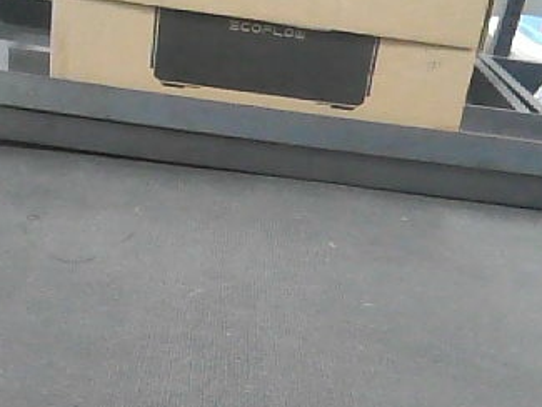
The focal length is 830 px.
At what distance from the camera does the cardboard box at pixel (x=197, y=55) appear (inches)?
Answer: Maybe 36.1 inches.
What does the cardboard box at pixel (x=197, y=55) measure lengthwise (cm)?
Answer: 46.1 centimetres, roughly.
